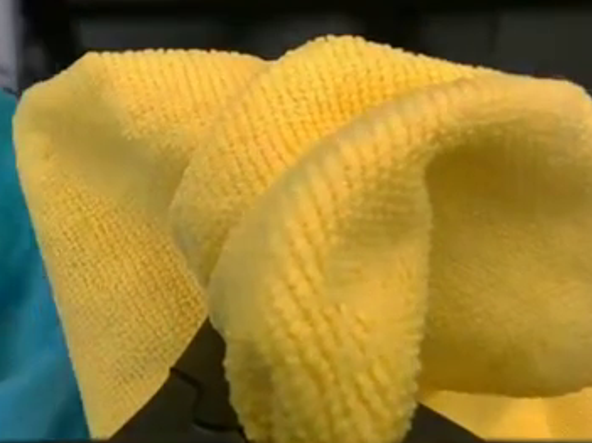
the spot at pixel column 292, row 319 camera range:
2.6 in.
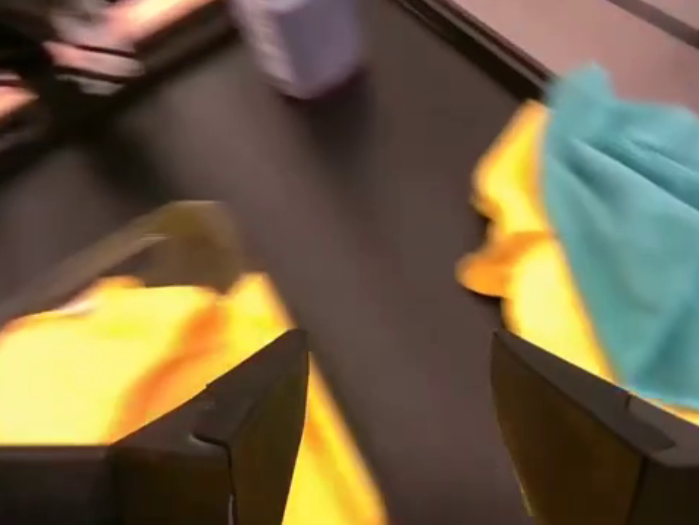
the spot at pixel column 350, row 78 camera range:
18.7 in.
